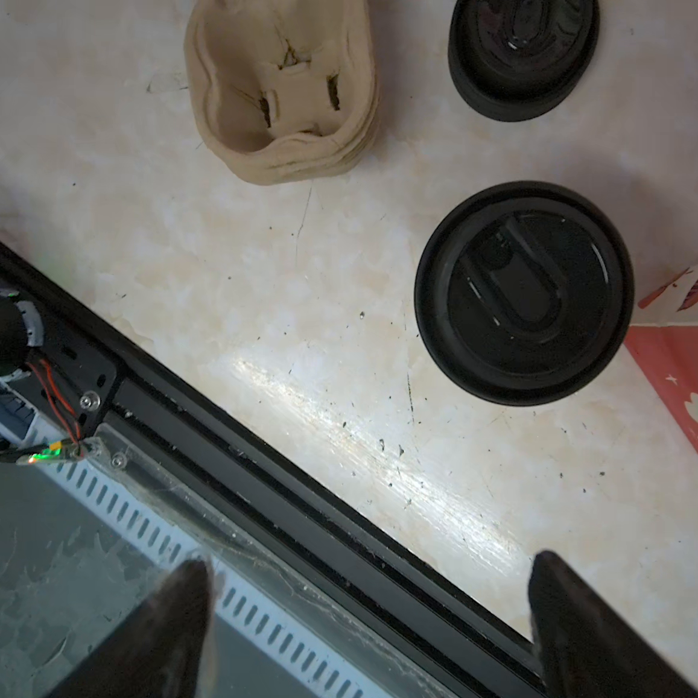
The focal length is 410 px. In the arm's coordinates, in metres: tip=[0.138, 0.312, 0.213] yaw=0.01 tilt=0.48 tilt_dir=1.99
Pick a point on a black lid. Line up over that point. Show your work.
Black lid: pixel (523, 295)
Going straight down, the gripper lands at: (420, 410)
Error right in the image ≈ 0.048 m
Error up in the image ≈ 0.067 m
Image right, in the arm's axes = (cos(yaw), sin(yaw)) = (cos(0.01), sin(0.01)) = (1.000, 0.010)
Image up, in the arm's axes = (-sin(yaw), cos(yaw)) = (-0.010, 1.000)
Move = error right × image right + error up × image up = 0.048 × (1.000, 0.010) + 0.067 × (-0.010, 1.000) = (0.047, 0.067) m
Target = tip + move = (0.138, 0.312) + (0.047, 0.067) = (0.185, 0.379) m
Length of the move = √(0.047² + 0.067²) = 0.082 m
Already lined up (within 0.02 m)? 0.082 ≥ 0.02, so no
